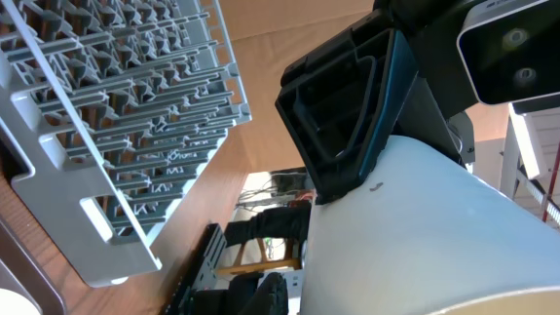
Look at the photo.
<question>Would a 9 cm advance of the TCP along its approach vector fall short of the brown tray at pixel (18, 276)? Answer yes or no.</question>
<answer>Yes</answer>
<question>Is the tool tip left of the brown tray at pixel (18, 276)? Answer yes or no.</question>
<answer>No</answer>
